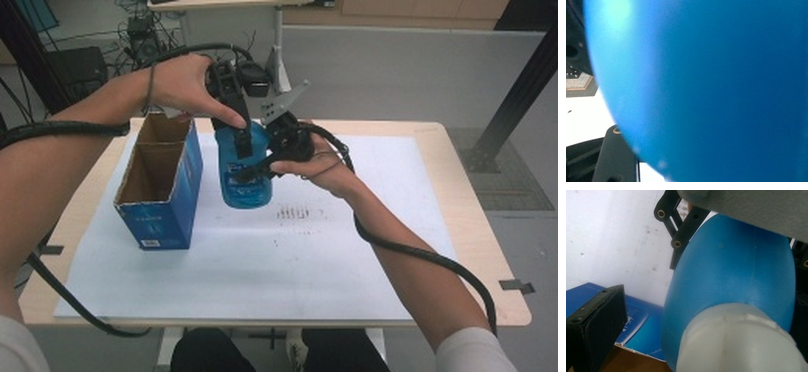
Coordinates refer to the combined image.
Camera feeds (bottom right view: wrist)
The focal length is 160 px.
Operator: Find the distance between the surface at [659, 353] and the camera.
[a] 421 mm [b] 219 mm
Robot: b
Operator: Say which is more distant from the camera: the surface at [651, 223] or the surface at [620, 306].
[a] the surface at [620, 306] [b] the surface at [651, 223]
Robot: b
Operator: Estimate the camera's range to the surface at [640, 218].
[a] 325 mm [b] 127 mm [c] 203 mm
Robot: a
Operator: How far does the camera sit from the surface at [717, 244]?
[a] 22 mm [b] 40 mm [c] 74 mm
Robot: c
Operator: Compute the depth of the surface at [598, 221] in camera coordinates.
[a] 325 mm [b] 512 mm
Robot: a
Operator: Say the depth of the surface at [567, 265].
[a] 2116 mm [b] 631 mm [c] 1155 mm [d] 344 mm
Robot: d
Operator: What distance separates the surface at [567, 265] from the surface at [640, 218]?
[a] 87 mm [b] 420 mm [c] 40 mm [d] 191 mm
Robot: d
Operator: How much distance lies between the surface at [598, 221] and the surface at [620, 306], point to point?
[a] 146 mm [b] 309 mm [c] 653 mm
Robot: b
